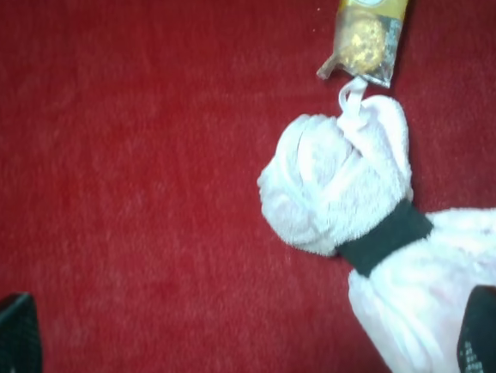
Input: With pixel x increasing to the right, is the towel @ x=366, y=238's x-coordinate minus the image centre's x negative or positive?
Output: Positive
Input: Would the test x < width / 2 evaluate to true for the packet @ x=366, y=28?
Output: No
